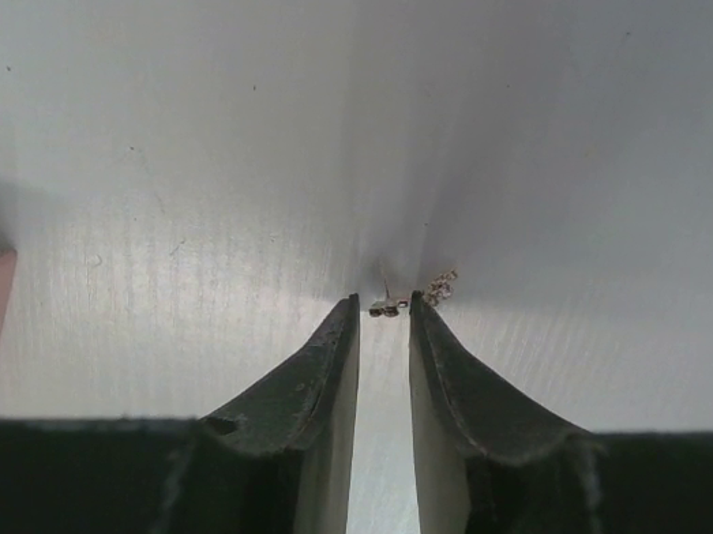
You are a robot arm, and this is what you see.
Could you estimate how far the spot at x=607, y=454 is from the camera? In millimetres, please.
I'd say 32 millimetres.
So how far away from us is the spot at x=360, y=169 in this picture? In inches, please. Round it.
Approximately 6 inches.
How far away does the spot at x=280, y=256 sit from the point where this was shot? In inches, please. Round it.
6 inches or so.
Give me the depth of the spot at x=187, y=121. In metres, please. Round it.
The depth is 0.14 metres.
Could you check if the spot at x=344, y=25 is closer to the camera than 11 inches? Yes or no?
Yes.
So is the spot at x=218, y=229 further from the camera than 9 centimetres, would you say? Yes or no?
Yes.
